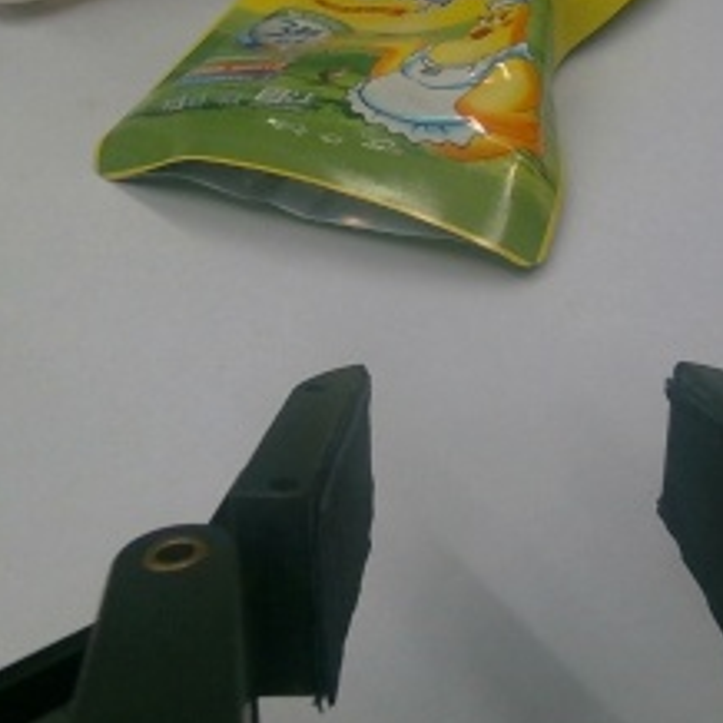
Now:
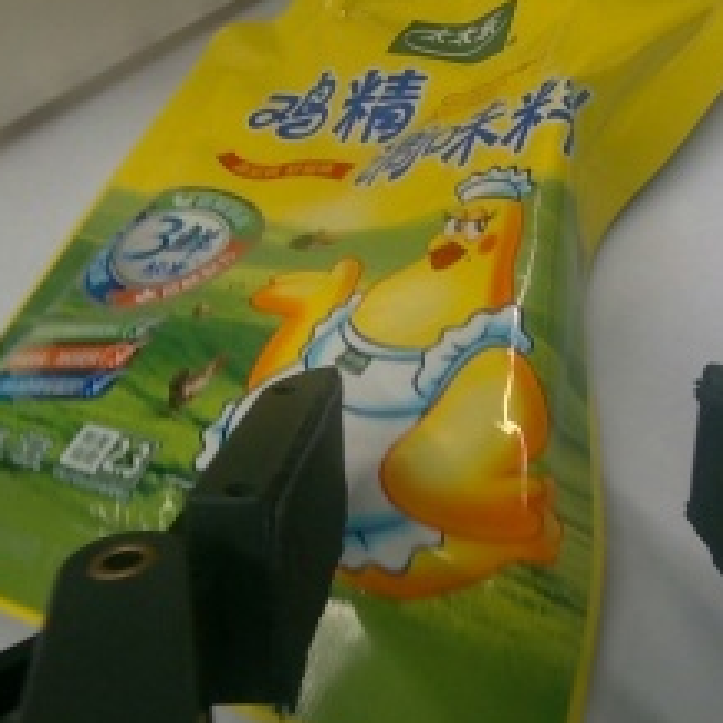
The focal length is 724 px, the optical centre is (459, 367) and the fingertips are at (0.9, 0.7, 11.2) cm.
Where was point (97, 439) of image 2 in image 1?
[276, 92]
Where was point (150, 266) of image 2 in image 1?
[280, 40]
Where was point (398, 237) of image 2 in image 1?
[447, 30]
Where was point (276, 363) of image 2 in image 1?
[385, 70]
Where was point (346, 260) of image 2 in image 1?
[417, 38]
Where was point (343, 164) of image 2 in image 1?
[400, 9]
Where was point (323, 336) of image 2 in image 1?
[411, 61]
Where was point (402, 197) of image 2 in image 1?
[448, 14]
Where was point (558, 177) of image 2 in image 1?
out of view
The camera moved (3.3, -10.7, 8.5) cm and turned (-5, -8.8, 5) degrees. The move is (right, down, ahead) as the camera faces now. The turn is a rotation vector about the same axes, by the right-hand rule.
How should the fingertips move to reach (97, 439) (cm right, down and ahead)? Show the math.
Same point in image 1: (276, 92)
Lens distortion: small
Without the rotation = (276, 92) rotated by (5, 8.8, -5) degrees = (360, 39)
Parallax in y = 39 − 439 = -400 px
Pixels from centre = 39 − 367 = -328 px
Depth = (focal length × move down − pixels from centre × move ahead) / parallax = (724 × (-10.7) − (-328) × 8.5) / (-400) = (-7746.8 − (-2788)) / (-400) = -4958.8 / (-400) = 12.4 cm
Right of the camera = (x − centre x) × depth / focal length = (97 − 459) × 12.4 / 724 = -6.2 cm
Down from the camera = (y − centre y) × depth / focal length = (439 − 367) × 12.4 / 724 = 1.2 cm
Offset = (right, down, depth) − fingertips = (-6.2, 1.2, 12.4) − (0.9, 0.7, 11.2) = (-7.1, 0.5, 1.2) cm
If I closed now, would that point be between the fingertips? no
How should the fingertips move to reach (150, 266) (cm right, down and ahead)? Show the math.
Same point in image 1: (280, 40)
Lens distortion: small
Without the rotation = (280, 40) rotated by (5, 8.8, -5) degrees = (359, -16)
Parallax in y = -16 − 266 = -282 px
Pixels from centre = -16 − 367 = -383 px
Depth = (focal length × move down − pixels from centre × move ahead) / parallax = (724 × (-10.7) − (-383) × 8.5) / (-282) = (-7746.8 − (-3255.5)) / (-282) = -4491.3 / (-282) = 15.9 cm
Right of the camera = (x − centre x) × depth / focal length = (150 − 459) × 15.9 / 724 = -6.8 cm
Down from the camera = (y − centre y) × depth / focal length = (266 − 367) × 15.9 / 724 = -2.2 cm
Offset = (right, down, depth) − fingertips = (-6.8, -2.2, 15.9) − (0.9, 0.7, 11.2) = (-7.7, -2.9, 4.7) cm
If I closed now, would that point be between the fingertips? no
